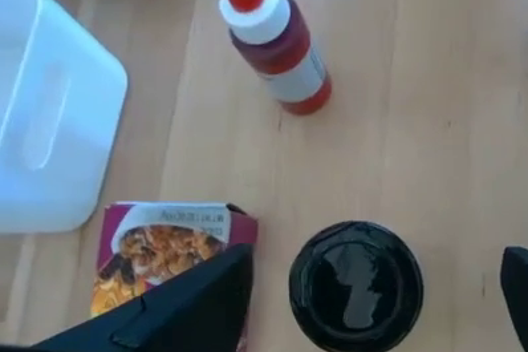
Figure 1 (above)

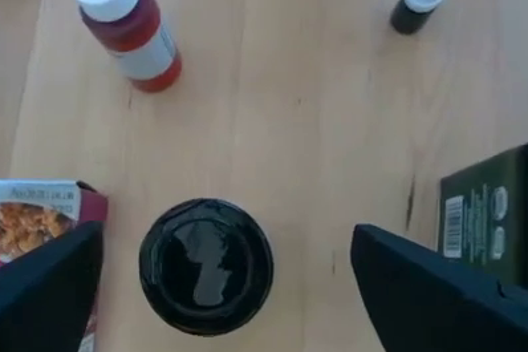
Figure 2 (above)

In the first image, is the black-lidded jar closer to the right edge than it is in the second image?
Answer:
Yes
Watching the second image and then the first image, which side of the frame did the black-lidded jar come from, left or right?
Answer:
Left
